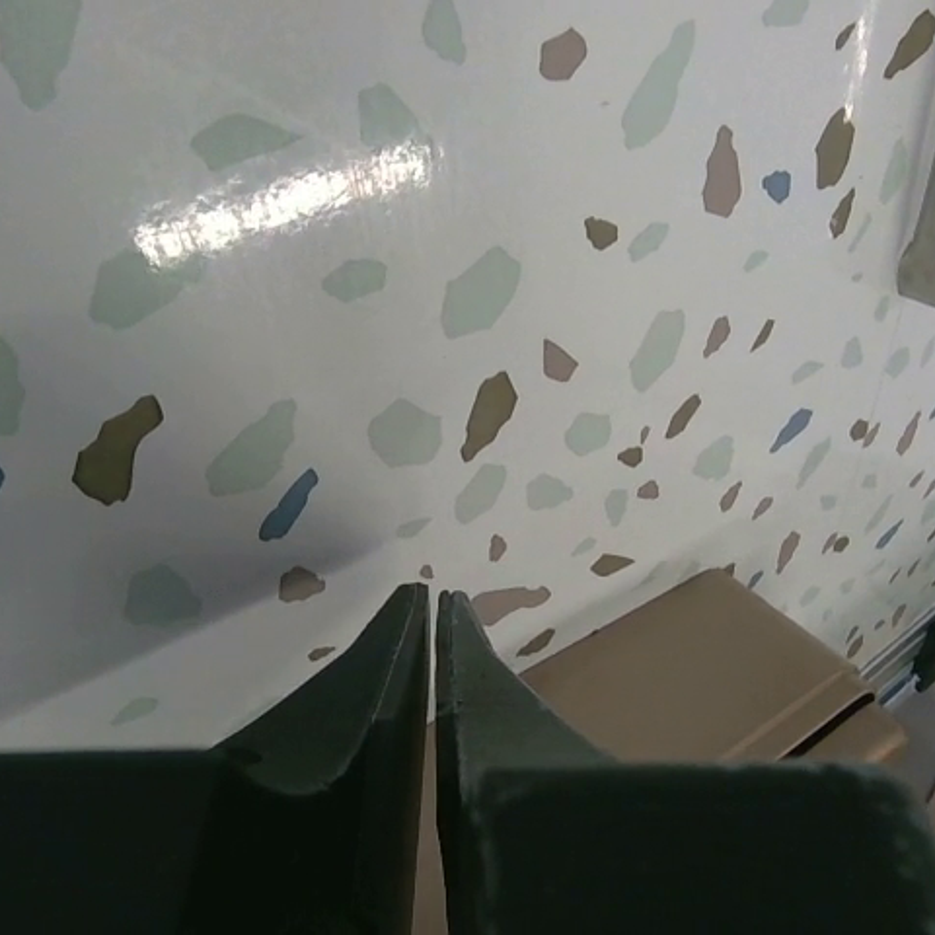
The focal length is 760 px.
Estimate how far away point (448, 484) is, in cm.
16.5
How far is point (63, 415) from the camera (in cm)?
11.1
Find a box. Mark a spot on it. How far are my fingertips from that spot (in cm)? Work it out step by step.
Where the fingertips would meet: at (431, 599), depth ≈ 14.8 cm
Box: at (715, 673), depth ≈ 22.3 cm
Ahead = object depth − fingertip depth = 22.3 − 14.8 = 7.5 cm
Right of the fingertips ≈ 8.0 cm
Down from the fingertips ≈ 3.4 cm
Total distance = √(ahead² + right² + down²) = √(7.5² + 8.0² + 3.4²) = 11.5 cm
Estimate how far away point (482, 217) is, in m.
0.14
